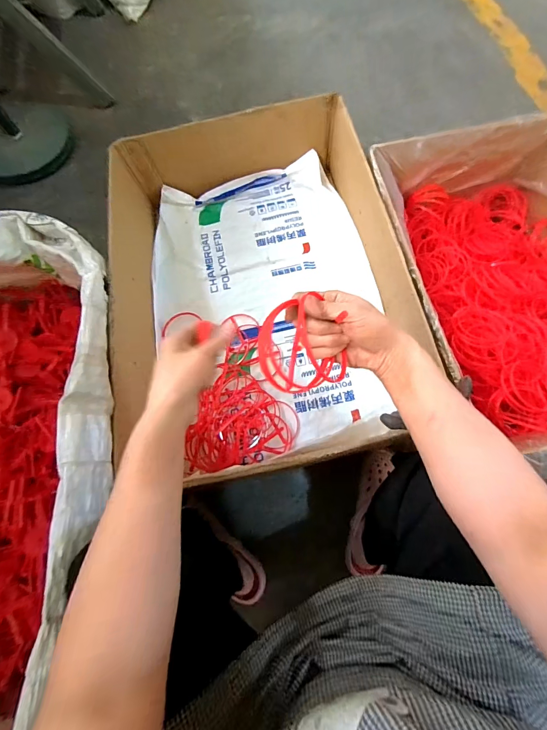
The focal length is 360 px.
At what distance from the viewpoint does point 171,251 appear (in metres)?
0.777

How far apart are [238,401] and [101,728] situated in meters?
0.448

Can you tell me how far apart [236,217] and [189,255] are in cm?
13.8

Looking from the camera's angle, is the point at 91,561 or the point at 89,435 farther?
the point at 89,435

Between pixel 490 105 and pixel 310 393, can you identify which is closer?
pixel 310 393

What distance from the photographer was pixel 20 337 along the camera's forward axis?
67.0 centimetres

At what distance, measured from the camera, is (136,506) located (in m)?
0.326

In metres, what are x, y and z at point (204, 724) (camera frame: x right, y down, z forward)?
(-0.062, 0.319, 0.359)

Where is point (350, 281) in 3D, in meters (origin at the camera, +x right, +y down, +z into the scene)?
(0.162, -0.182, 0.728)

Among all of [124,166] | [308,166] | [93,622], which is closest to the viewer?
[93,622]

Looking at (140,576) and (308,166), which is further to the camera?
(308,166)

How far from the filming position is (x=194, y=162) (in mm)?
738

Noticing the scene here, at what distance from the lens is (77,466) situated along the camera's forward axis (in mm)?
450

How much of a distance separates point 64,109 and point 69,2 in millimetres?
538

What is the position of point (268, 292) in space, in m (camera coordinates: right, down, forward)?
(-0.011, -0.165, 0.752)

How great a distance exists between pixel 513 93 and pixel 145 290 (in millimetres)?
1316

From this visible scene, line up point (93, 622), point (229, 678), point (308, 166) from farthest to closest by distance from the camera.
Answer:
point (308, 166) > point (229, 678) > point (93, 622)

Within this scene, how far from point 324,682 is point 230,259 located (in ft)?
2.256

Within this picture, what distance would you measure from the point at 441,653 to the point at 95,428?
0.463m

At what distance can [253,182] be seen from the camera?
0.795 m

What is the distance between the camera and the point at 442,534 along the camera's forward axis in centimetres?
39.1

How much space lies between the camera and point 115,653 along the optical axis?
0.288 meters

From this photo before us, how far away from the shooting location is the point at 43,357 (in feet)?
2.268
